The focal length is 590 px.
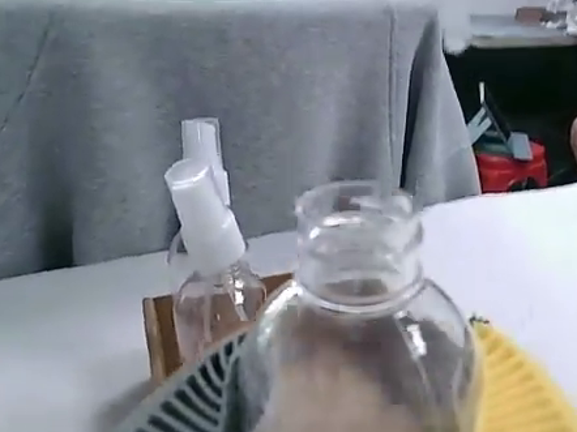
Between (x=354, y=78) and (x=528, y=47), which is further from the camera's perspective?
(x=528, y=47)

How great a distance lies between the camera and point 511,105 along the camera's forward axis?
67.25 inches

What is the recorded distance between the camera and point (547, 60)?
1.65 meters

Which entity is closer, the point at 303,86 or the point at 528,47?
the point at 303,86

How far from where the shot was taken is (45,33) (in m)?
0.41

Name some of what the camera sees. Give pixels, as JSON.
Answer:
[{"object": "clear uncapped plastic bottle", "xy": [359, 349]}]

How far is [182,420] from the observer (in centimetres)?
9.3

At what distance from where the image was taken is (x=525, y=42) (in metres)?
1.63

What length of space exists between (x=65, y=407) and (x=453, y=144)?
446 millimetres

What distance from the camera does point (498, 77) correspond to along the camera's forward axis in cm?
167.6

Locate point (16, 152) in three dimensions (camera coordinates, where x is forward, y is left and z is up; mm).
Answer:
(461, 201, 47)

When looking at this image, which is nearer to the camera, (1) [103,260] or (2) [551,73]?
(1) [103,260]

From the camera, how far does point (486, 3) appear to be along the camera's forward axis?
2348 mm

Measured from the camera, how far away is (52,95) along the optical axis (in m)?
0.45

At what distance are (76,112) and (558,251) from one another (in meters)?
0.40

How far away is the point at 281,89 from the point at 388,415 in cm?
45.5

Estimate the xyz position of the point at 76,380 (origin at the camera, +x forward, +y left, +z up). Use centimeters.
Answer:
(38.4, 13.3, -10.3)

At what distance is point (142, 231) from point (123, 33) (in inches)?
7.01
